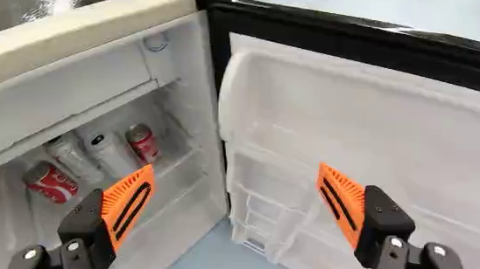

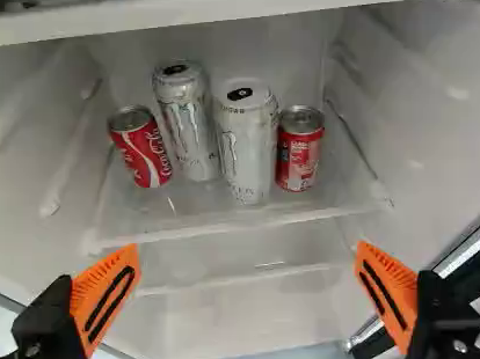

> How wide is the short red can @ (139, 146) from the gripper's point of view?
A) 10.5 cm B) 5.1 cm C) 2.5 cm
B
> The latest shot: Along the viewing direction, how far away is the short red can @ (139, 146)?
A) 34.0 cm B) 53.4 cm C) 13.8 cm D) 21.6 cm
A
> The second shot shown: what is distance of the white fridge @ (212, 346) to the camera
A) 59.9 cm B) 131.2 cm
A
